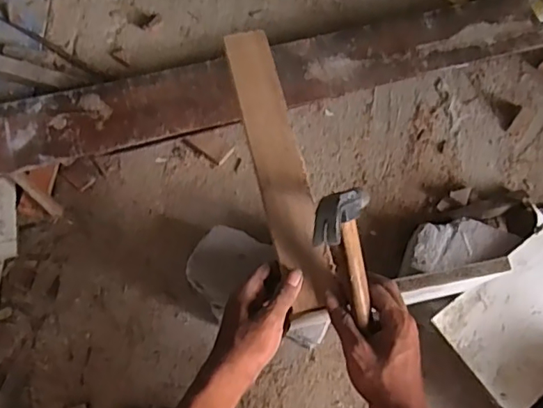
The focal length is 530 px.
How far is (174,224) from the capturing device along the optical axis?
804mm

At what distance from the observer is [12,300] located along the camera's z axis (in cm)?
74.3

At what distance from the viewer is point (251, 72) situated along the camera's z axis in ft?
2.025

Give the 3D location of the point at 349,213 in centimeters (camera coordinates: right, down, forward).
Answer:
(7.4, 0.8, 49.7)

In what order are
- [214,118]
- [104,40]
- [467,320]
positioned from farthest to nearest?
[104,40] → [214,118] → [467,320]

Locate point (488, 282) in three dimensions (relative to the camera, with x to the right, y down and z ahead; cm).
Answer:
(28.7, 10.3, 70.1)

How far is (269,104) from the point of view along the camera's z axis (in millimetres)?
605

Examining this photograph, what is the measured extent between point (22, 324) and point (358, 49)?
65.2 centimetres

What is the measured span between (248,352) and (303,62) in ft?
1.714

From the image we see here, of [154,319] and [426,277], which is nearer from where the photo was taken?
[426,277]

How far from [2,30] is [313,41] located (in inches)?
20.58

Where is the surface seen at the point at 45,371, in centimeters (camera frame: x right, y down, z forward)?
(-29.5, 21.8, 71.2)

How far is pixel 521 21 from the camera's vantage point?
0.912 meters

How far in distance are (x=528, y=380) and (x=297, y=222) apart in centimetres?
36.8

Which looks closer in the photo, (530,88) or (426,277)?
(426,277)

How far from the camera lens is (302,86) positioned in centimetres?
83.8

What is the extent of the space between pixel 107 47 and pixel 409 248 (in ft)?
1.954

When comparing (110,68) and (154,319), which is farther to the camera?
(110,68)

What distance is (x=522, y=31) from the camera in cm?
91.2

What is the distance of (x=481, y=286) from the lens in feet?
2.294

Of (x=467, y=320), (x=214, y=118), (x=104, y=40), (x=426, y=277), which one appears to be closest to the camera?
(x=426, y=277)

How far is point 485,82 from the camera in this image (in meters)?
0.912

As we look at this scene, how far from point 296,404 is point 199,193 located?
332 mm
